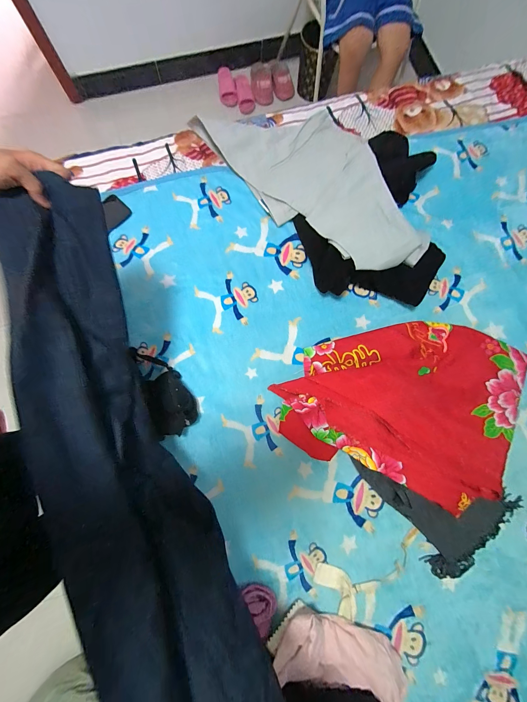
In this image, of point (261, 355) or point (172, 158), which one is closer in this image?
point (261, 355)

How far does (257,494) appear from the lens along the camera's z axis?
61.0 cm

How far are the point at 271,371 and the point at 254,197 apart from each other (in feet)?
1.620

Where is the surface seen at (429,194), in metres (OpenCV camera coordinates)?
(0.470, -0.448, 0.799)

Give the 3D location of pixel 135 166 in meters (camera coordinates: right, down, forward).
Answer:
(-0.388, -0.550, 0.787)

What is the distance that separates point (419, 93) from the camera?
35.25 inches

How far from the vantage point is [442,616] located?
23.58 inches

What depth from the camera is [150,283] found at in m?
0.681

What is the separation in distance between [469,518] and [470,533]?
0.031 meters

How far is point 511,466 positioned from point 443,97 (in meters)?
1.100

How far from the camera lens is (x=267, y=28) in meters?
1.535

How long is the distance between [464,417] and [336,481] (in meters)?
0.332

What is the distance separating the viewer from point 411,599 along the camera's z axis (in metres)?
0.602

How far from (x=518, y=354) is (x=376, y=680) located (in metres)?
0.755

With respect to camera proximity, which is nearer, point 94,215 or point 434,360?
point 94,215

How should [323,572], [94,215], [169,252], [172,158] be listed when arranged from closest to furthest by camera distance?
[94,215], [323,572], [169,252], [172,158]

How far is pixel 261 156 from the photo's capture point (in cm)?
76.5

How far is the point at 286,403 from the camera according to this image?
63.3 centimetres

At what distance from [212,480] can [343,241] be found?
2.097 feet

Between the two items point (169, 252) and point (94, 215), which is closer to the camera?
point (94, 215)

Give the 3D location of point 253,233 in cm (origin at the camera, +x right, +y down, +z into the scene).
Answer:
(-3.3, -32.0, 73.8)

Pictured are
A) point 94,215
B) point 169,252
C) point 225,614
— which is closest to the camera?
point 94,215

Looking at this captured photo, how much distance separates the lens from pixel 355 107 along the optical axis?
863 mm
